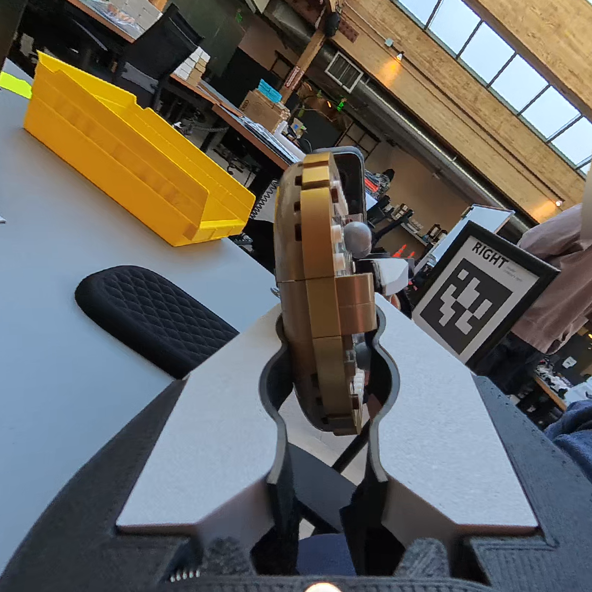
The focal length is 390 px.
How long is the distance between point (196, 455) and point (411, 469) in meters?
0.041

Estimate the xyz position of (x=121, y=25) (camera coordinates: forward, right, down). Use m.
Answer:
(2.636, -0.997, -1.577)

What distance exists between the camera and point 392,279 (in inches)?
7.54

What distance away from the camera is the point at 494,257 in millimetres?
735

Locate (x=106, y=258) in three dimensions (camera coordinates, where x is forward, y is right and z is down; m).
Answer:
(0.474, -0.207, -0.038)

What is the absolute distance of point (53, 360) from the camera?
12.20 inches

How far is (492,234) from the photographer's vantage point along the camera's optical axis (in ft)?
2.493

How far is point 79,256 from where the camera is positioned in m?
0.445

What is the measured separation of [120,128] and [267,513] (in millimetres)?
622

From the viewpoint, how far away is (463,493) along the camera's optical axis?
62mm

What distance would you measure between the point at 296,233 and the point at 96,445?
0.789 feet

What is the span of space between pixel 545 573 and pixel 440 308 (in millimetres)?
801

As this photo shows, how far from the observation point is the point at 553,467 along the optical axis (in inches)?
2.57

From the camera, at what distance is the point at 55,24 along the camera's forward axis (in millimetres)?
2410

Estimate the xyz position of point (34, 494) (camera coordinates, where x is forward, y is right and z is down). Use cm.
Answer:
(22.3, -14.2, 11.1)

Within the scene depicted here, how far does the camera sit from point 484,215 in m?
3.297
